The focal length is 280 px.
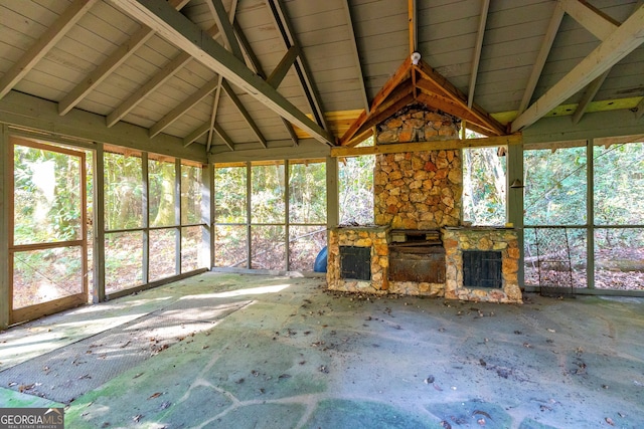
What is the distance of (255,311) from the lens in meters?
4.13

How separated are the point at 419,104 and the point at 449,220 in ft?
7.81

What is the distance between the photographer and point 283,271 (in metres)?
6.49

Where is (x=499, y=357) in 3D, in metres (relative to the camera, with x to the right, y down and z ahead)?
(1.80, 1.45, 2.80)

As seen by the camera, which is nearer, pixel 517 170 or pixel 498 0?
pixel 498 0

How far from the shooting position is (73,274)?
4.46 metres

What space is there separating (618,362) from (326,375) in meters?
2.83

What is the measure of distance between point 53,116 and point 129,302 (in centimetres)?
307

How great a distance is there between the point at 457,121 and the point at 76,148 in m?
6.67

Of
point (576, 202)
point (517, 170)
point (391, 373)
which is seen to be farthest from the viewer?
point (576, 202)

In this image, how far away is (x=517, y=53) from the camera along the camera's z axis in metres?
3.95

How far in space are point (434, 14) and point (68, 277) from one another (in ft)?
21.7

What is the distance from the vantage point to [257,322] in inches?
148

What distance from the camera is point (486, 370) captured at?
2.57 meters

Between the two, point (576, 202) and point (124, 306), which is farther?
point (576, 202)

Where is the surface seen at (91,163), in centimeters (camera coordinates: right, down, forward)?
(-391, -87, 468)

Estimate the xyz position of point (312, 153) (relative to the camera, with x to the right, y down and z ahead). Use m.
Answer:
(-0.21, -1.38, 6.21)

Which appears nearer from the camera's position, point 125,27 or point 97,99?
point 125,27

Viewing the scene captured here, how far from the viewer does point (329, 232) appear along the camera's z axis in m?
5.82

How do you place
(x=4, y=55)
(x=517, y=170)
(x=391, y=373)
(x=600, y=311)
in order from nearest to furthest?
(x=391, y=373) < (x=4, y=55) < (x=600, y=311) < (x=517, y=170)

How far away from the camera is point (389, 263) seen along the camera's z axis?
505 cm

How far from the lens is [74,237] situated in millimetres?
4422

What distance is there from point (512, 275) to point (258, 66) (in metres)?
5.33
